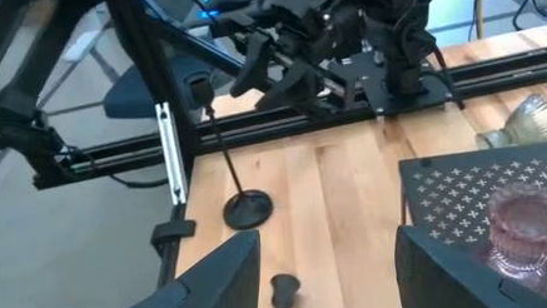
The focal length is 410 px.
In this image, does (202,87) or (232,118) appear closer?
(202,87)

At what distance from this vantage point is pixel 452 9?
2.842m

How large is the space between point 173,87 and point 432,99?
1.289ft

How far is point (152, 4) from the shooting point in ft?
1.801

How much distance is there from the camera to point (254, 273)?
0.090 metres

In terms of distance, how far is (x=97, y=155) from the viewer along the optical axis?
72.9 centimetres

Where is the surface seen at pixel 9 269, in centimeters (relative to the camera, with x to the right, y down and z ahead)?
(-120.6, 53.1, 188.2)

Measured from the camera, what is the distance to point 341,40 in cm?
50.4

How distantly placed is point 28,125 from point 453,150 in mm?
627

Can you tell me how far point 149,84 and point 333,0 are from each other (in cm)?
28.8

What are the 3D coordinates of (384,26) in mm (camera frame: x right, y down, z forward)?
(153, -173, 556)

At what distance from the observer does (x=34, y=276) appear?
1811mm

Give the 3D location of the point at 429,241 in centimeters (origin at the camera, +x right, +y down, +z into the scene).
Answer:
(3.7, 2.0, 9.2)

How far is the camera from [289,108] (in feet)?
2.277

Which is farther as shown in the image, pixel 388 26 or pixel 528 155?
pixel 388 26

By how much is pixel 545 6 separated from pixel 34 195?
313.9 cm

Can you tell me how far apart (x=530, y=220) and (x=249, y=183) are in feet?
1.464

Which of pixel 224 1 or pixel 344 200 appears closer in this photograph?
pixel 344 200

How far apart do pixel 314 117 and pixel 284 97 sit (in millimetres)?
187

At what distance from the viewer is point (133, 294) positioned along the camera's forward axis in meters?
1.594

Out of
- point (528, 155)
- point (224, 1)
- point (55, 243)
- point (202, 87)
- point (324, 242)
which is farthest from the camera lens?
point (55, 243)

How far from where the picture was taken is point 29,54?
0.617 metres

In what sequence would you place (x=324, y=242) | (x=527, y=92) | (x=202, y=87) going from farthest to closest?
(x=527, y=92) → (x=324, y=242) → (x=202, y=87)
